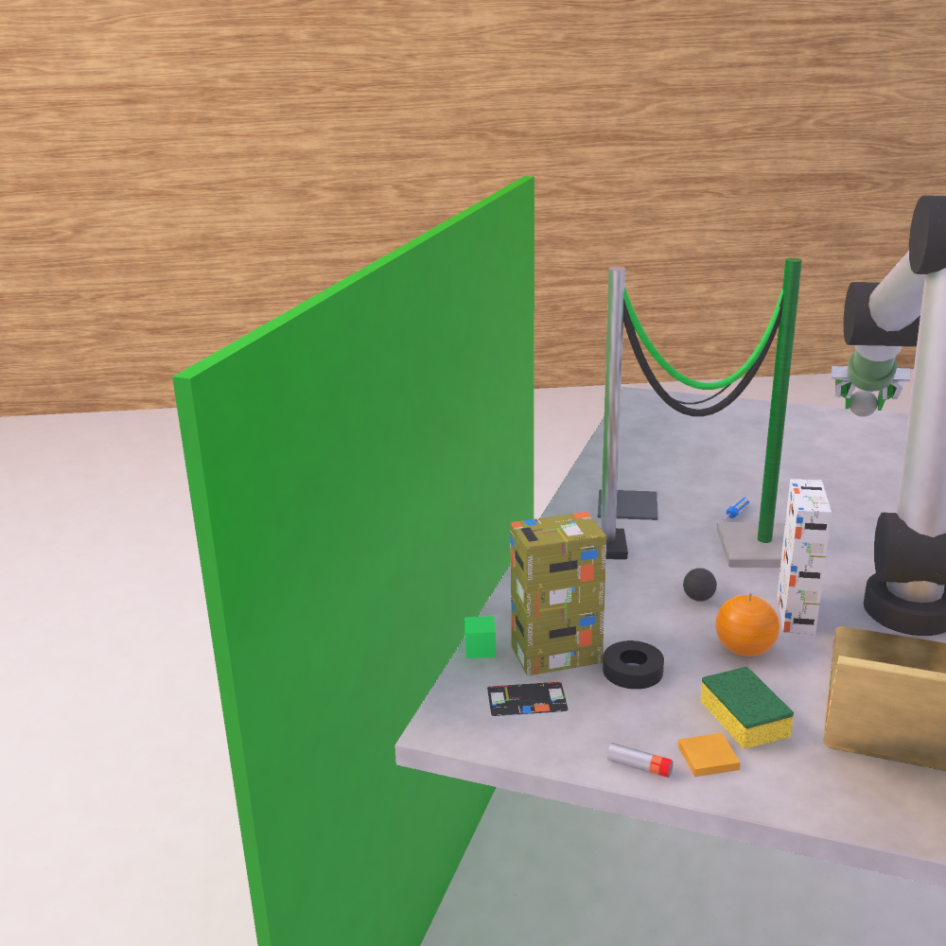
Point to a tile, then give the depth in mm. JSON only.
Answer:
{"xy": [634, 504], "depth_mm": 1628}

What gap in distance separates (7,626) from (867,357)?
2.375 m

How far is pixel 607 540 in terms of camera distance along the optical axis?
149.9cm

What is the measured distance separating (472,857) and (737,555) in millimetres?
985

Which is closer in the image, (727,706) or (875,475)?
(727,706)

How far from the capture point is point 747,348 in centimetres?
450.1

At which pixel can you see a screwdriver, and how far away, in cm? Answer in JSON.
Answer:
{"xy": [736, 508], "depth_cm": 158.5}

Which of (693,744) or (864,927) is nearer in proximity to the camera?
(693,744)

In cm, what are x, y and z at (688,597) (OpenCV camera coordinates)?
(28.1, 16.2, 139.1)

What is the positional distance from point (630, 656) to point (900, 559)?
0.344 meters

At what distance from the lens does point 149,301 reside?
4196 mm

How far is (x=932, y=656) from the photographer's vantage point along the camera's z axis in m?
1.238

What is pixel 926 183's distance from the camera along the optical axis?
4.270 meters

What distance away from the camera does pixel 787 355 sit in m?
1.372

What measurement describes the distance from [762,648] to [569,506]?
0.466 m

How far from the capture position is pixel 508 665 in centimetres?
126.3

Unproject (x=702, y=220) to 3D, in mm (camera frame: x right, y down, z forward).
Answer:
(916, -1007, 4255)

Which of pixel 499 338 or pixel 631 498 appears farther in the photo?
pixel 499 338

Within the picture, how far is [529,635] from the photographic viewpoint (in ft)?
3.997
